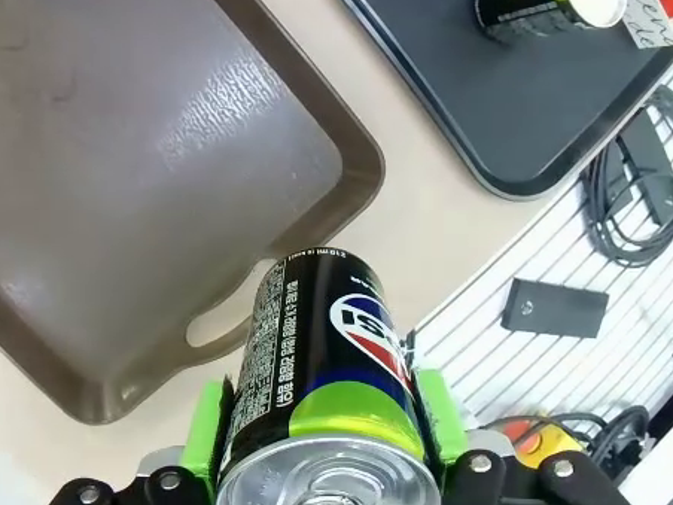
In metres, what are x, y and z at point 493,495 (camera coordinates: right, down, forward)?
(0.030, 0.045, 0.090)

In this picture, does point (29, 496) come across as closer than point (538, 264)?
Yes

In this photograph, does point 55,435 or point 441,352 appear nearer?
point 55,435

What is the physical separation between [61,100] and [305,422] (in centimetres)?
30.3

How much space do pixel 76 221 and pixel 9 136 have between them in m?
0.08

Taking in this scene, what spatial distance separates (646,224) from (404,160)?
1.497 feet

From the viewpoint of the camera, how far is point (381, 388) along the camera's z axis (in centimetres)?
11.6

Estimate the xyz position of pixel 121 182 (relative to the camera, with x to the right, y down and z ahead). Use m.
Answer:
(-0.143, -0.047, 0.336)

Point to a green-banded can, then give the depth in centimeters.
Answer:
[328,428], 10.1 centimeters

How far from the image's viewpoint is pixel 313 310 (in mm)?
142

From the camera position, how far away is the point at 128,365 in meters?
0.37

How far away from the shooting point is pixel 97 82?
1.036ft

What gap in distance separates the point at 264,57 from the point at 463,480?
0.31 m

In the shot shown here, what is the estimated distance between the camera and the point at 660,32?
0.38 m

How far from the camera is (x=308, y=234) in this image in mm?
368

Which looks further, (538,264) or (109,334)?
(538,264)

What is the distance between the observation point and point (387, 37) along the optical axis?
1.169 feet

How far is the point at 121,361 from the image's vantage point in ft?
1.20
